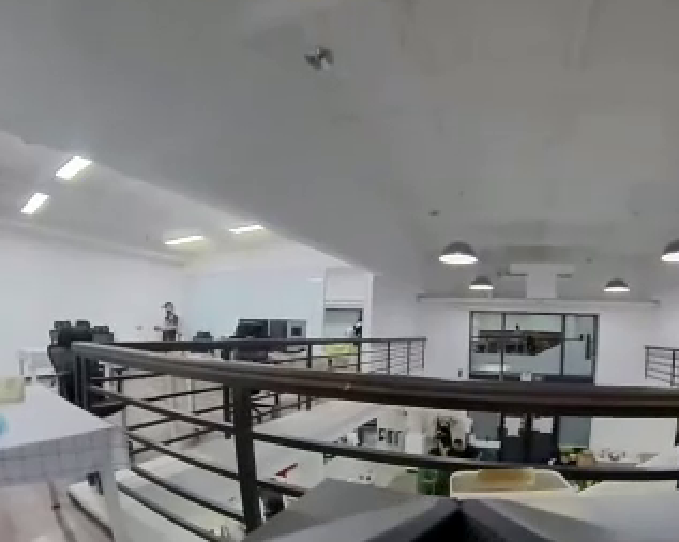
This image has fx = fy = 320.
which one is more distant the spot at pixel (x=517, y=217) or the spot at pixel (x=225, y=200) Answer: The spot at pixel (x=517, y=217).
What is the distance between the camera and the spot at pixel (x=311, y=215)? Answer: 3.62 m.
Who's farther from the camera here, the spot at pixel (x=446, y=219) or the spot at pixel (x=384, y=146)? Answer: The spot at pixel (x=446, y=219).
